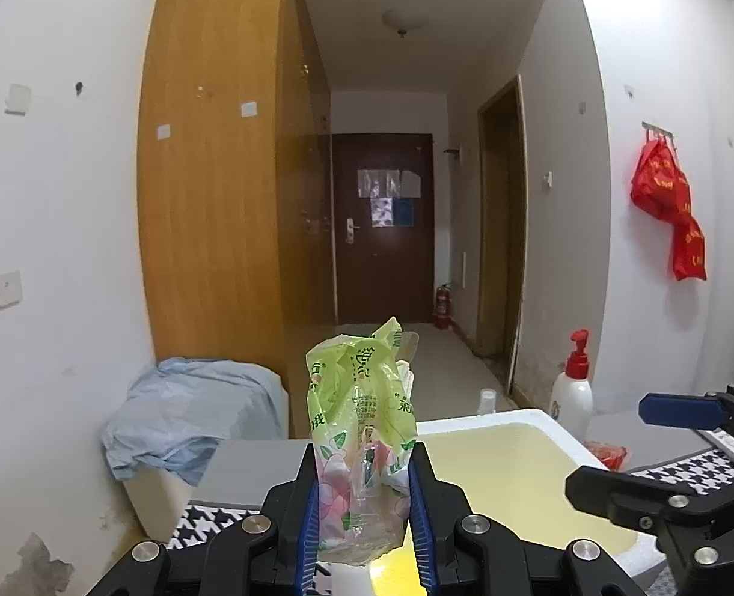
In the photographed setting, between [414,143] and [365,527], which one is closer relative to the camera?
[365,527]

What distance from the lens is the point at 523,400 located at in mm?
1998

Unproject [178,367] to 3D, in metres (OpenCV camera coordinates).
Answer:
(-0.752, 0.256, 1.318)

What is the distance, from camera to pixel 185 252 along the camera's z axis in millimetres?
1306

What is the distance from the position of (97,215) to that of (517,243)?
224.9cm

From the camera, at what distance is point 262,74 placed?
3.885 ft

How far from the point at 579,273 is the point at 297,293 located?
50.76 inches

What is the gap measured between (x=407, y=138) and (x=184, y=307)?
3073 mm

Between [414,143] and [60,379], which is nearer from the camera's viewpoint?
[60,379]

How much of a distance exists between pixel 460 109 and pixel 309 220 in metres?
2.064

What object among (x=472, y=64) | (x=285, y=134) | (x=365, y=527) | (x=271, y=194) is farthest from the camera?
(x=472, y=64)

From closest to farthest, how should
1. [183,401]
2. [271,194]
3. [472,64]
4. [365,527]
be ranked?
[365,527]
[183,401]
[271,194]
[472,64]

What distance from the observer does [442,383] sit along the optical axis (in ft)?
8.076

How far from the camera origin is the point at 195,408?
3.518ft

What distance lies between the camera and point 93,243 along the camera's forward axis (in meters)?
0.987

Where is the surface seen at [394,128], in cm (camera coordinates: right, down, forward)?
(28.7, -180.5, 361.5)

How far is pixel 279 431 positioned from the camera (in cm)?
128.5

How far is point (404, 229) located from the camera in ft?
12.478

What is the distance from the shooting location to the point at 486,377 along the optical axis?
254.0 cm

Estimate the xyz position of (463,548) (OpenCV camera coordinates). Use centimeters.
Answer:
(2.2, 5.4, 6.6)

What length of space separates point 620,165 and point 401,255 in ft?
9.107

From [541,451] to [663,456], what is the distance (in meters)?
0.383

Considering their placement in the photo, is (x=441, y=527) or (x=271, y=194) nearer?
(x=441, y=527)
